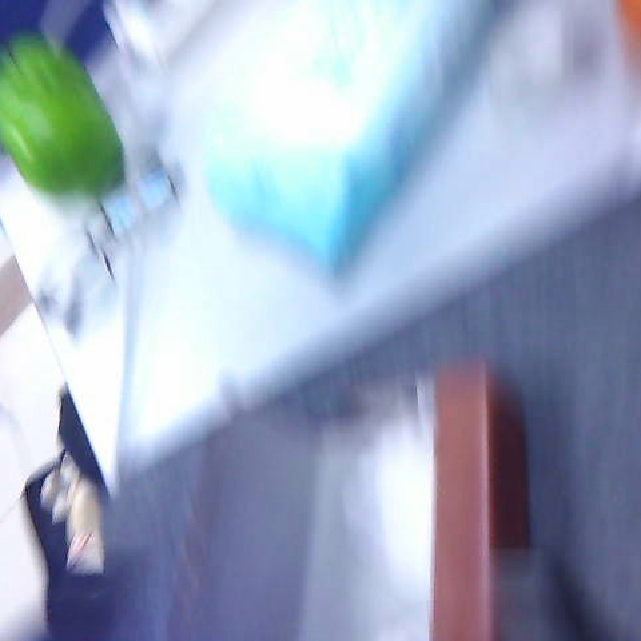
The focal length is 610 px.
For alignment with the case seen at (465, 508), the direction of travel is right.
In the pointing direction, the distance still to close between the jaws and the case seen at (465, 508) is 0.066 metres.
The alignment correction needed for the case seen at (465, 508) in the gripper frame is 0.033 metres to the right and 0.064 metres down.
